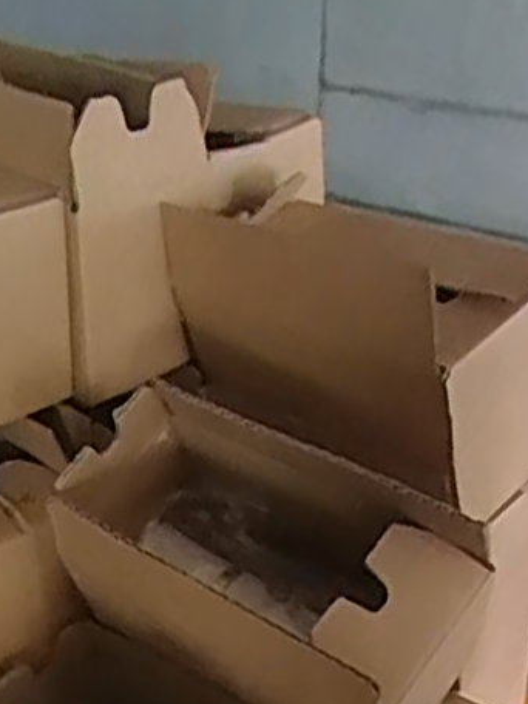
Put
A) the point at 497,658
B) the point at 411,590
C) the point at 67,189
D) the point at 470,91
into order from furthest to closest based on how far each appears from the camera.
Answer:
1. the point at 470,91
2. the point at 497,658
3. the point at 67,189
4. the point at 411,590

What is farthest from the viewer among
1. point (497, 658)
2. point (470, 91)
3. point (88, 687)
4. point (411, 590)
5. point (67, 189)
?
point (470, 91)

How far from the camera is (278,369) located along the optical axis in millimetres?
527

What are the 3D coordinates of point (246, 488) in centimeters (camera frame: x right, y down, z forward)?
(-0.9, 7.1, 50.8)

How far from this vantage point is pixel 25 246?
0.468 m

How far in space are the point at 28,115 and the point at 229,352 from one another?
16.0 centimetres

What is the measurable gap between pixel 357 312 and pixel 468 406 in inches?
3.26

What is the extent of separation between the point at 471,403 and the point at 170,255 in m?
0.174

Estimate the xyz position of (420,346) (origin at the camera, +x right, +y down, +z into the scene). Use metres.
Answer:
(0.067, -0.002, 0.438)

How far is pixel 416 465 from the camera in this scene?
19.36 inches

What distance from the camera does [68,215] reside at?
48.2 centimetres

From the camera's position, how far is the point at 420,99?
1.193 m

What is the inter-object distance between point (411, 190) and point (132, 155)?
88.9cm

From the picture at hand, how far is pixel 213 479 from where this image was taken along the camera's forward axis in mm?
513

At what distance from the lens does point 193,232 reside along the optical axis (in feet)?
1.675

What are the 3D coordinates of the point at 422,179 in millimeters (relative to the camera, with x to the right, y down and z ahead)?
(198, -215, 1311)

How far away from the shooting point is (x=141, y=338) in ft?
1.850

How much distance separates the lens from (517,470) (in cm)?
52.5

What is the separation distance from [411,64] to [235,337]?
28.05 inches

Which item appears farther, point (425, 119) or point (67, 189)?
point (425, 119)

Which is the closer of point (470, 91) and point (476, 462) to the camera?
point (476, 462)

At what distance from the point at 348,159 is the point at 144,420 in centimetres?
95.9
